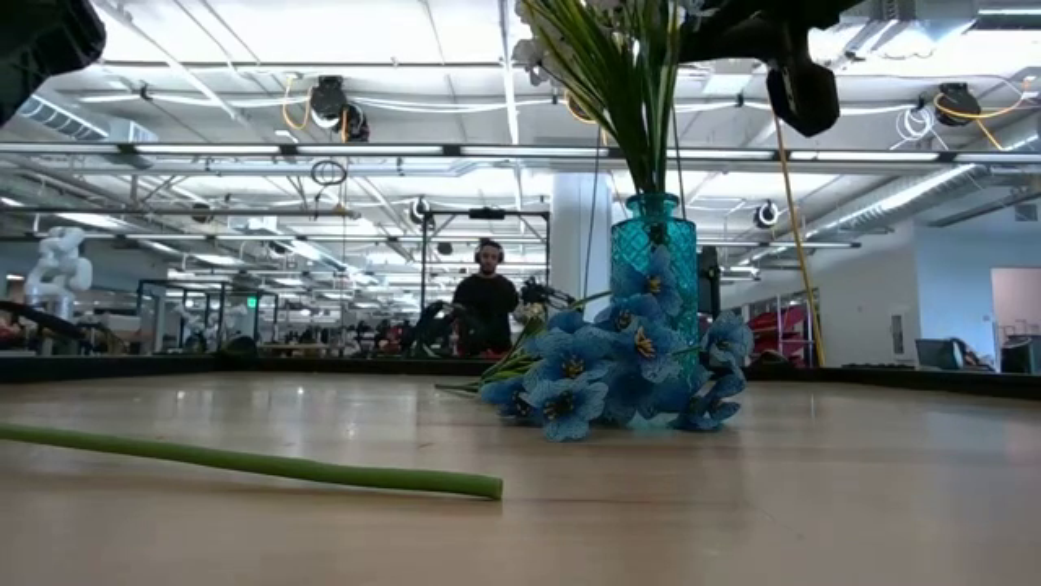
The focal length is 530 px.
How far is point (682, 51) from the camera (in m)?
0.35
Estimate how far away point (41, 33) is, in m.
0.48
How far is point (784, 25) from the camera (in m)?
0.34
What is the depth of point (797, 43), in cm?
34.7
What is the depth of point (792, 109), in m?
0.39
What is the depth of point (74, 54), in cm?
51.5
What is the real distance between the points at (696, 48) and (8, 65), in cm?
56.4
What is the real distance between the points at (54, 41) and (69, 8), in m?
0.03
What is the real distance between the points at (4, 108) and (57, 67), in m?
0.08
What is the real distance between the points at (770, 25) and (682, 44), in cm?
5.3
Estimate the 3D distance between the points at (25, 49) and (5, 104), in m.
0.06
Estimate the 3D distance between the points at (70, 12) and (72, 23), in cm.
1.6
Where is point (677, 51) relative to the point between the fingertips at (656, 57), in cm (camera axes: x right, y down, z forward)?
1.1, 0.1, -1.1
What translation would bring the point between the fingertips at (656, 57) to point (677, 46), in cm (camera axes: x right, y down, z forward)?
1.1, -0.2, -1.3
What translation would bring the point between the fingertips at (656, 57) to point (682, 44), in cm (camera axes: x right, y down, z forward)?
1.3, -0.2, -1.5
